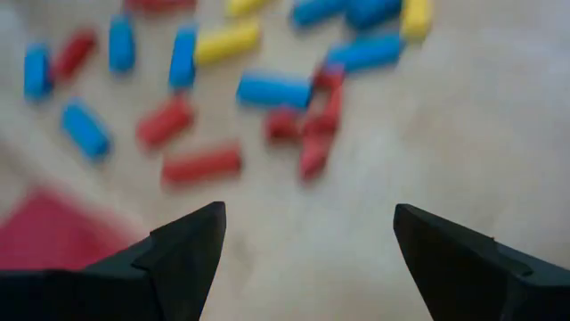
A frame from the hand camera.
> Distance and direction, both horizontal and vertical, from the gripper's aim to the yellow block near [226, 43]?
left: 80 mm, up: 68 mm
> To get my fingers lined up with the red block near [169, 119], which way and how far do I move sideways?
left: 134 mm
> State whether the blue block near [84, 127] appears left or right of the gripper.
left
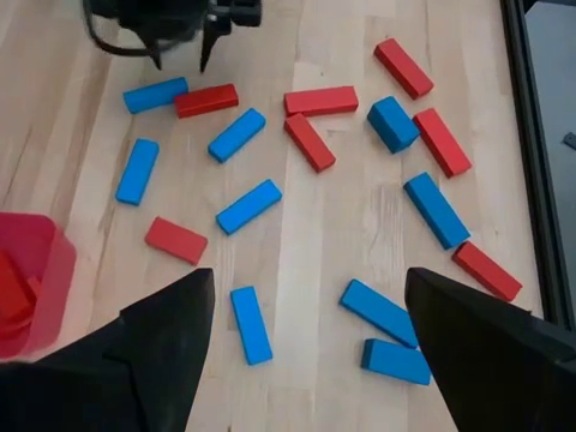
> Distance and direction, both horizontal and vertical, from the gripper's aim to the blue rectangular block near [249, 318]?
left: 39 mm, down: 176 mm
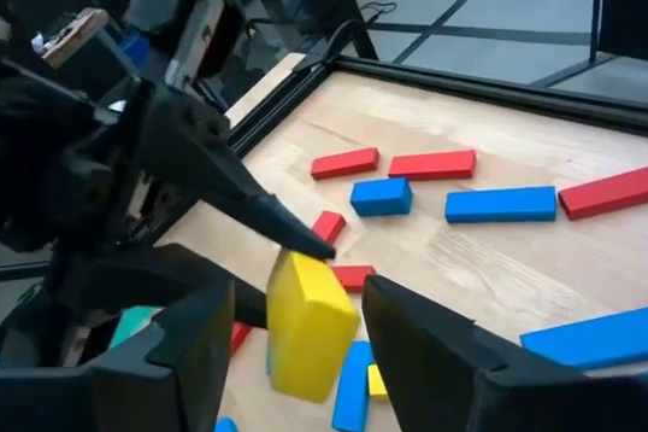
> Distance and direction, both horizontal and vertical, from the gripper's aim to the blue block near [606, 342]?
right: 220 mm, down: 114 mm
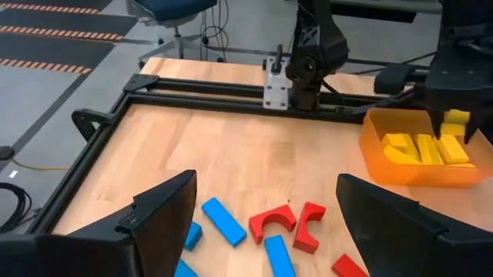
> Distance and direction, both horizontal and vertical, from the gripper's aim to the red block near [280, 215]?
right: 34 mm, down: 164 mm
